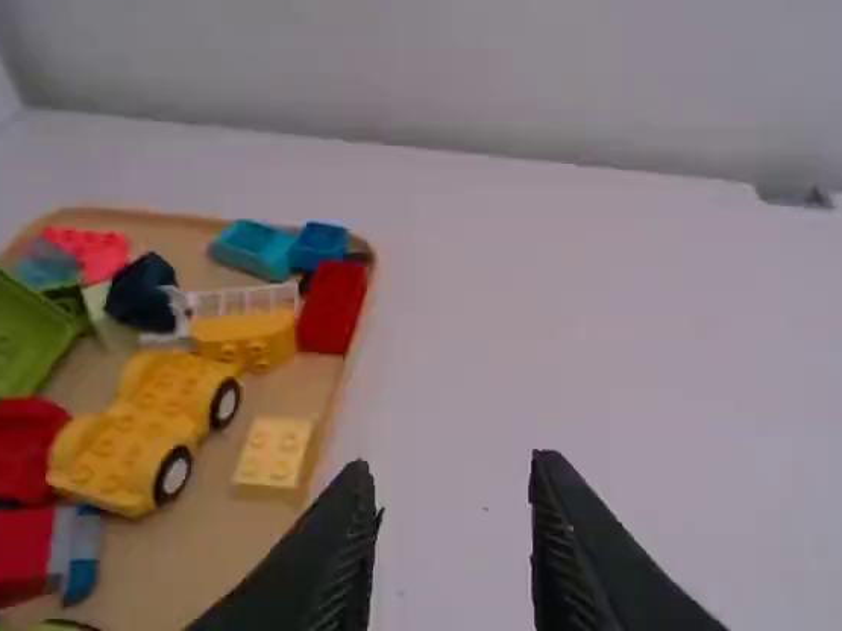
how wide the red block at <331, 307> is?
approximately 37 mm
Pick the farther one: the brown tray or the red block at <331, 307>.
the red block
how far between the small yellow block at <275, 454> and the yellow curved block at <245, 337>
approximately 75 mm
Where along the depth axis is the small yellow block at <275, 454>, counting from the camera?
approximately 308 mm
